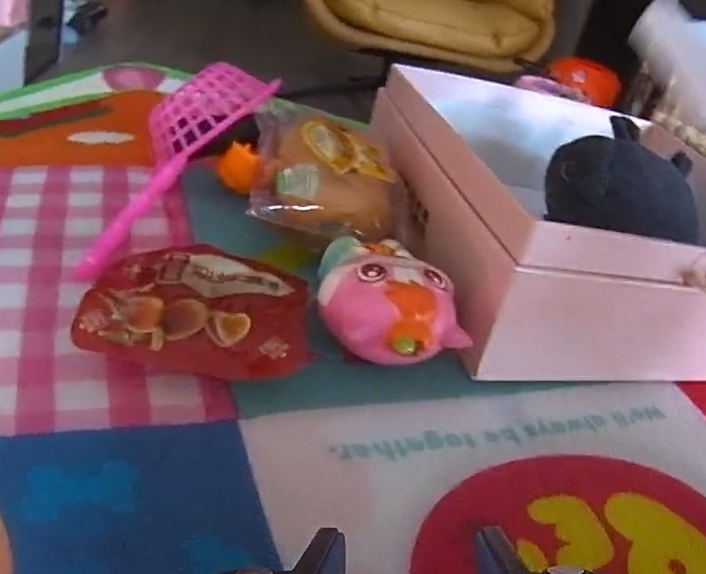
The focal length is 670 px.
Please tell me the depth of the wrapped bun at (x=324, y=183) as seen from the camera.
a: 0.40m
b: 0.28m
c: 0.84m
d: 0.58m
b
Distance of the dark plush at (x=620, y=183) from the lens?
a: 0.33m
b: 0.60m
a
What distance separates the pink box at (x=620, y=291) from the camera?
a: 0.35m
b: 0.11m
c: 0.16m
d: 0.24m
d
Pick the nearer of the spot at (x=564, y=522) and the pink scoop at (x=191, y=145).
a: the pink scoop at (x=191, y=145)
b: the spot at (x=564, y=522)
b
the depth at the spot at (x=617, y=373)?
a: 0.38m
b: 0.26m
b
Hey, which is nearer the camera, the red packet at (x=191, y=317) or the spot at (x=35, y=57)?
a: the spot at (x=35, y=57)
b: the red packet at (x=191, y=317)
b
